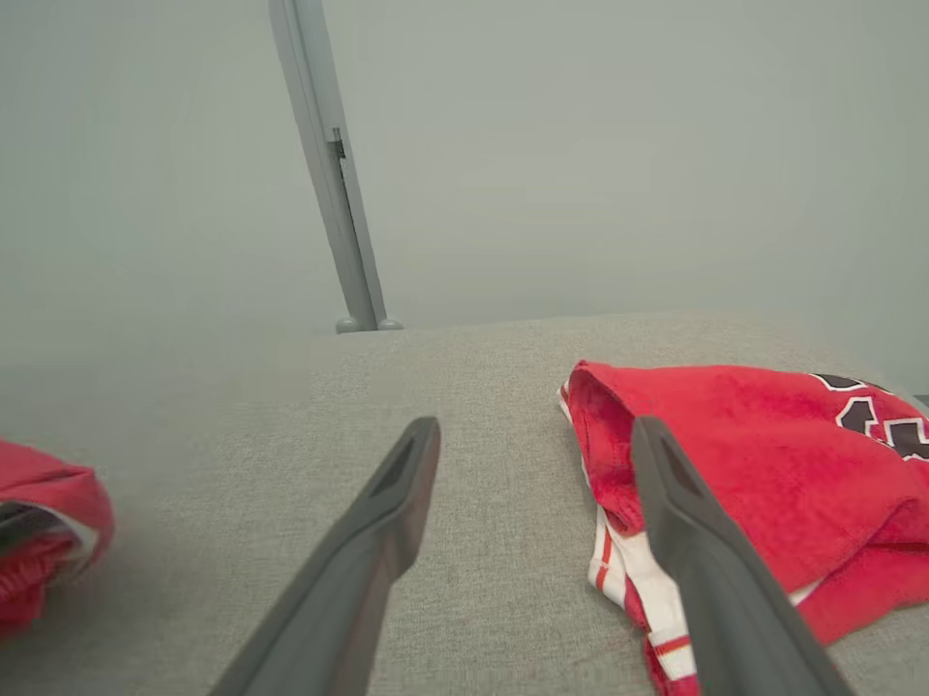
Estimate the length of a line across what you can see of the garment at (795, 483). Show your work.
Actual span ≈ 14.1 cm
Edge pixels: (753, 367), (849, 631)
Span in pixels = √((849 − 753)² + (631 − 367)²) = 281 px
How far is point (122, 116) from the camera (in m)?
0.569
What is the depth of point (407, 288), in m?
0.717
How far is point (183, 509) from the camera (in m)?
0.246
